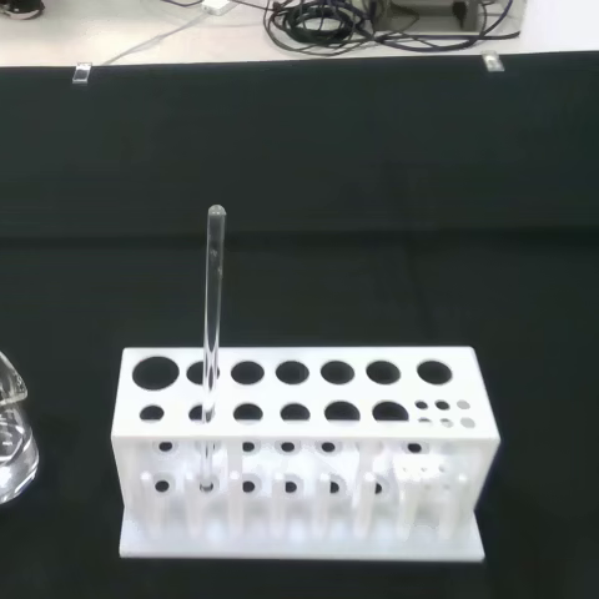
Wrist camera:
- Would you mind estimating how wide the white test tube rack is? Report lengths in metres. No need to be exact.
- The white test tube rack measures 0.13 m across.
- how big is the white test tube rack lengthwise
Report lengths in metres. No need to be exact.
- Tip to tip, the white test tube rack measures about 0.23 m.
